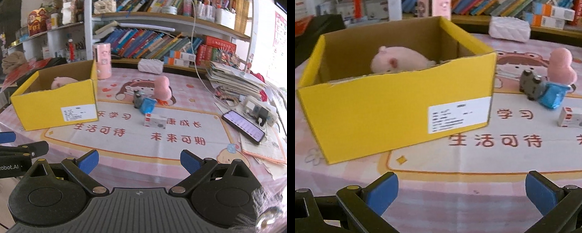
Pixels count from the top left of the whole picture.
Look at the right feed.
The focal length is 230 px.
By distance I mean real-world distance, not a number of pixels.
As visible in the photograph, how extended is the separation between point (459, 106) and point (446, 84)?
39mm

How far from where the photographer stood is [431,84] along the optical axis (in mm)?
262

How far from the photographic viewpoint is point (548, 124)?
33.6 cm

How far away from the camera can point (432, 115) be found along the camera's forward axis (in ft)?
0.947

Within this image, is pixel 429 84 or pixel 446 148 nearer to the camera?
pixel 429 84

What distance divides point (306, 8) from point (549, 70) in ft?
3.068

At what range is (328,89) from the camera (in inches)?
8.70

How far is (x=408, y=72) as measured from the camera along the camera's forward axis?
243 mm

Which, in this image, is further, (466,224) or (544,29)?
(544,29)

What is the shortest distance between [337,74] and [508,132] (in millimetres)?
331

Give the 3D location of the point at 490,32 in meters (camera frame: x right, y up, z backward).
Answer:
(0.148, 0.247, -0.635)

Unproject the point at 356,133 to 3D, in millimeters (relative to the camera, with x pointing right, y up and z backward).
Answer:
(-99, -20, -265)

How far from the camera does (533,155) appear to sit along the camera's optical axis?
28.6 centimetres

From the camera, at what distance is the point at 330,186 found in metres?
0.278

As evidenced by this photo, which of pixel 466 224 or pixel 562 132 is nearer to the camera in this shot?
pixel 466 224

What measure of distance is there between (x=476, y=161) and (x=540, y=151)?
3.62 inches

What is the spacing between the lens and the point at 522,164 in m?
0.275
